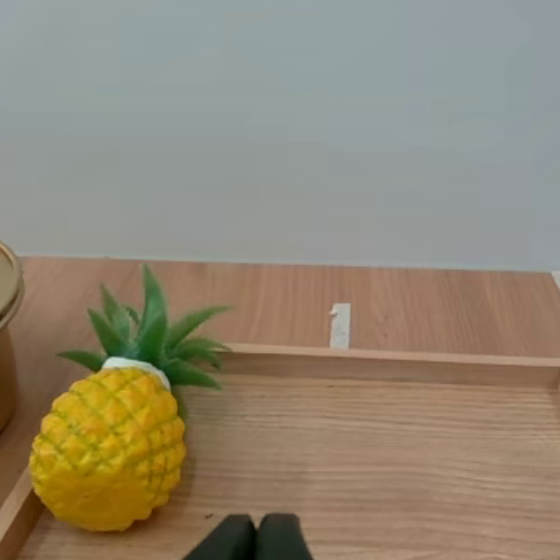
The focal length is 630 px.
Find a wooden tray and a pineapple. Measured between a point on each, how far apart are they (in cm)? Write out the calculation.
Wooden tray: at (460, 491), depth ≈ 28.2 cm
Pineapple: at (108, 451), depth ≈ 22.7 cm
Difference in the image plane ≈ 14.1 cm
Depth difference = 28.2 - 22.7 = 5.5 cm
Straight-line distance = √(difference in the image plane² + depth difference²) = √(14.1² + 5.5²) = 15.1 cm
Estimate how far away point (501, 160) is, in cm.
42.8
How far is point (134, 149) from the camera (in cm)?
43.6
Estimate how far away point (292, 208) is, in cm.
45.6
